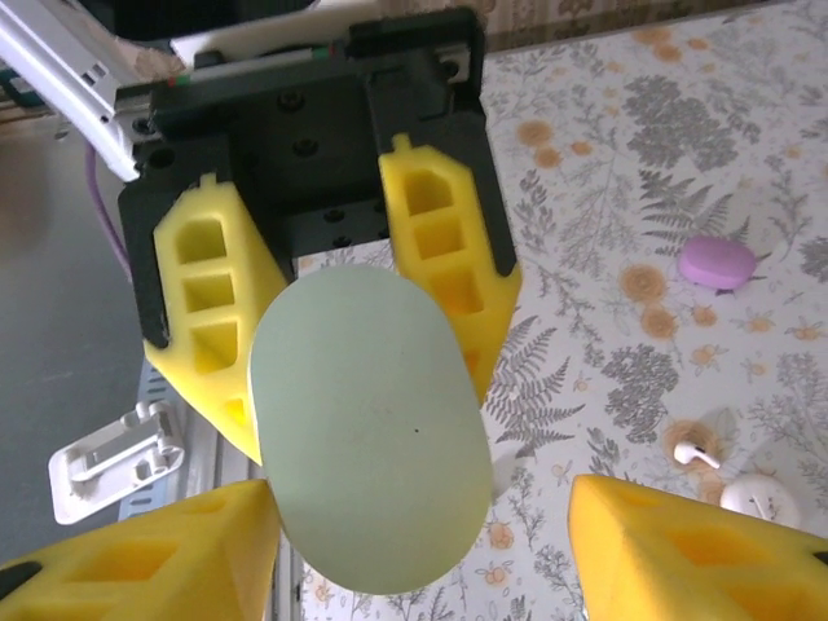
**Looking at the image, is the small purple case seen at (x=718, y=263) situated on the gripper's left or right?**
right

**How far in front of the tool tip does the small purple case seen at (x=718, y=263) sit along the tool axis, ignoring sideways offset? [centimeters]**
about 33.4 cm

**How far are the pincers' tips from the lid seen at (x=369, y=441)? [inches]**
about 0.7 in

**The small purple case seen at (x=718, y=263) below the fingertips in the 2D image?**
no

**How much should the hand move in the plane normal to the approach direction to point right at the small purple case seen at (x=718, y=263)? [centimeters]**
right 25.9 cm / down 7.3 cm

